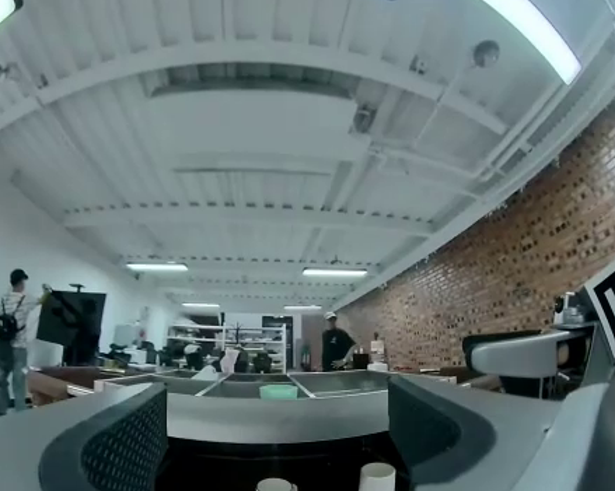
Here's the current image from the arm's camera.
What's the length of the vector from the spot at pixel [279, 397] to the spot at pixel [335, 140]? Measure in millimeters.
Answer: About 1654 mm.
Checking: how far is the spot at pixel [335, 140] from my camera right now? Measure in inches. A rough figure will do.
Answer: About 61 in.
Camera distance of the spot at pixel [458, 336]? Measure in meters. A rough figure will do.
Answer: About 2.38 m.
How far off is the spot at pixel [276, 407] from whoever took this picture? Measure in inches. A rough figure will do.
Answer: About 12 in.
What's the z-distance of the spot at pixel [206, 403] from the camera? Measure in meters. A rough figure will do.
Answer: About 0.28 m.
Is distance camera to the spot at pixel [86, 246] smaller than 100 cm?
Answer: No.
